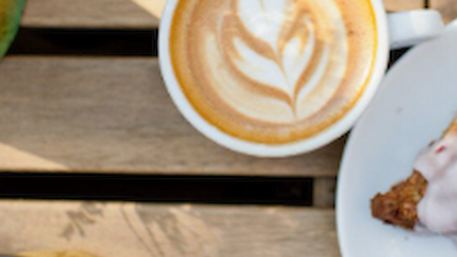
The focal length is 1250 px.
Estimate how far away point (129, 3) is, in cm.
58.9
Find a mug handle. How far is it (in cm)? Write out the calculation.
Position in the image: (412, 26)
Endpoints: (389, 33), (441, 19)
Size in the image = √((441 - 389)² + (33 - 19)²) = 54 px
Real size ≈ 2.3 cm
Depth = focal length × real size / size in the image = 1250 × 2.3 / 54 = 53.2 cm
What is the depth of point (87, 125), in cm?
58.8
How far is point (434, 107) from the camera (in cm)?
57.5
